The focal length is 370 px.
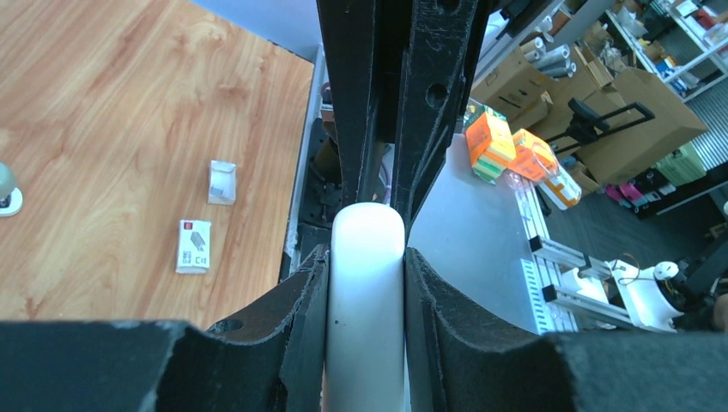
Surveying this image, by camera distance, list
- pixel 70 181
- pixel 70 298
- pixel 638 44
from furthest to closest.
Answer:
pixel 638 44 → pixel 70 181 → pixel 70 298

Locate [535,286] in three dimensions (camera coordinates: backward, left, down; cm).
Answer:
(-70.9, -31.6, 14.7)

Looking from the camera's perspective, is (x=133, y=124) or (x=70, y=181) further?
(x=133, y=124)

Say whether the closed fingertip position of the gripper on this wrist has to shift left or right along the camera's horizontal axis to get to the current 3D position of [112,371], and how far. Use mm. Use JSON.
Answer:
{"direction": "left", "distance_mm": 20}

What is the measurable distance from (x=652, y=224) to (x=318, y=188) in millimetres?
4554

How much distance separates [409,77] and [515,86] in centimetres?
272.5

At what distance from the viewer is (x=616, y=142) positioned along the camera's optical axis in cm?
303.9

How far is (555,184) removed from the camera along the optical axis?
2.862m

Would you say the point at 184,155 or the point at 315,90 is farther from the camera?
the point at 315,90

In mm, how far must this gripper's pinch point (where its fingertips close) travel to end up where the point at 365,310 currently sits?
30

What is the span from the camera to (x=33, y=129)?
375mm

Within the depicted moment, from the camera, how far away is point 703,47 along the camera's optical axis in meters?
3.465

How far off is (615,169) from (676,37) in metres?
1.937

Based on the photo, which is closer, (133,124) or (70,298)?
(70,298)

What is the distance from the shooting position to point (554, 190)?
2872mm

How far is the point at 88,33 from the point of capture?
0.463 m

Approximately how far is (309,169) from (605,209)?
3.656 m

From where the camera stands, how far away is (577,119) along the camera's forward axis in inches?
95.84

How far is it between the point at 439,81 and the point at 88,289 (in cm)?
36.3

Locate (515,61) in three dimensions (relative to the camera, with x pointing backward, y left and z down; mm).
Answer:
(-2463, -967, -989)

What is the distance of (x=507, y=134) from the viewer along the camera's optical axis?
2.681 ft

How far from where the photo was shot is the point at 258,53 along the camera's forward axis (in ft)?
2.030

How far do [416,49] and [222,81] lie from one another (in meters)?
0.489

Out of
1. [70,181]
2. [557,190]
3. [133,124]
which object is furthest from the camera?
[557,190]

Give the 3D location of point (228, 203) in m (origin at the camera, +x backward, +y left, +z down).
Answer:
(-0.448, 0.172, -0.007)

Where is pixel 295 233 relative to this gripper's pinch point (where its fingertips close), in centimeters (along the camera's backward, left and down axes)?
(-33.3, 9.6, 1.3)

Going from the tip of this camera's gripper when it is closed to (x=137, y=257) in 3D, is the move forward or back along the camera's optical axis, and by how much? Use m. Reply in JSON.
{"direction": "forward", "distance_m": 0.218}
